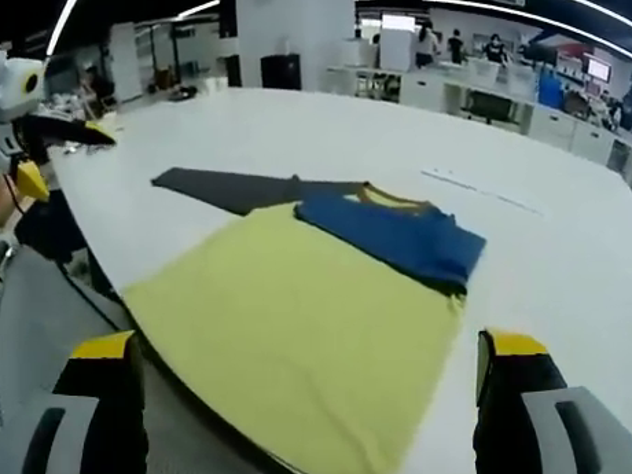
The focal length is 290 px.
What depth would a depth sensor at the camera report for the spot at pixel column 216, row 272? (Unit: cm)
36.4
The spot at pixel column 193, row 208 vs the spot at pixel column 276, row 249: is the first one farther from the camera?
yes
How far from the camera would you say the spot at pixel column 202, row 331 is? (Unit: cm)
29.2
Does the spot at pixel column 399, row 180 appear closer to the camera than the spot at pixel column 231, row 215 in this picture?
no
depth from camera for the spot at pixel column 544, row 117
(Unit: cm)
158.0
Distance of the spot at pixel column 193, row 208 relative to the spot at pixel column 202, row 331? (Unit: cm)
27.5
